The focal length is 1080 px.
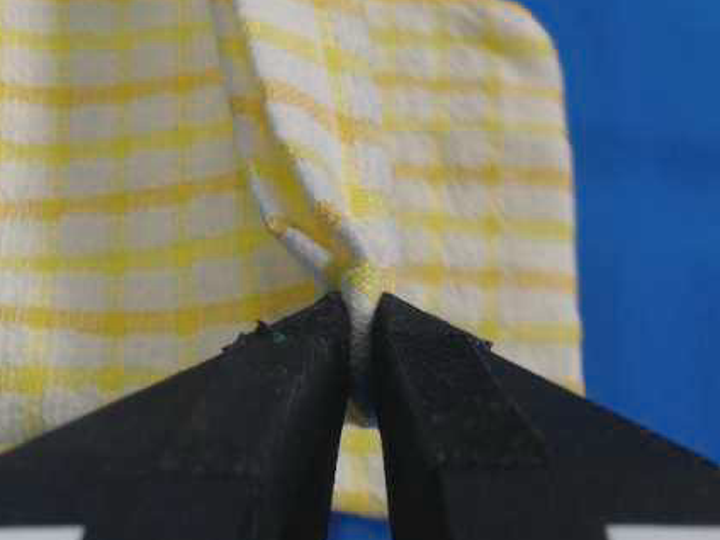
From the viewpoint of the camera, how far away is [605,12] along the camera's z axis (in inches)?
11.30

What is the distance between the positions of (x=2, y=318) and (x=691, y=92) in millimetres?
181

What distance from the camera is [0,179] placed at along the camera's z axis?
23.0cm

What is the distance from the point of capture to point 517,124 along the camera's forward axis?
0.255 meters

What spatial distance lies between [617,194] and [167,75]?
11.3 cm

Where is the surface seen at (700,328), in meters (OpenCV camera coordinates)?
(0.081, 0.014, 0.256)

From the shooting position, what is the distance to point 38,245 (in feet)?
0.739

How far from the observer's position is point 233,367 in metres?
0.106

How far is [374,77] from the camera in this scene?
0.257 m

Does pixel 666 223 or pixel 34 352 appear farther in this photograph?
pixel 666 223

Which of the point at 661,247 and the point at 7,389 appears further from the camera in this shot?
the point at 661,247

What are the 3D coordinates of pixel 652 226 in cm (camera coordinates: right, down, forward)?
(7.2, -1.1, 26.5)

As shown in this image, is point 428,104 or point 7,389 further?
point 428,104

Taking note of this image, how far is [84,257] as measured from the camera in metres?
0.225

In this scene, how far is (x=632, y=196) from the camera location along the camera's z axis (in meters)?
0.267

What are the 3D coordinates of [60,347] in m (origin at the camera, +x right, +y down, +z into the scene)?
(-0.060, 0.015, 0.213)

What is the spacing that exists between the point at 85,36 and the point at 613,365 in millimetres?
142

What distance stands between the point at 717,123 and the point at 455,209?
82mm

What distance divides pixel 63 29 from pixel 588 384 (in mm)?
144

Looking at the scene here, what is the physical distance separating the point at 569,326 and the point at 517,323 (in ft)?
0.041

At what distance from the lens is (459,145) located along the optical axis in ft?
0.827
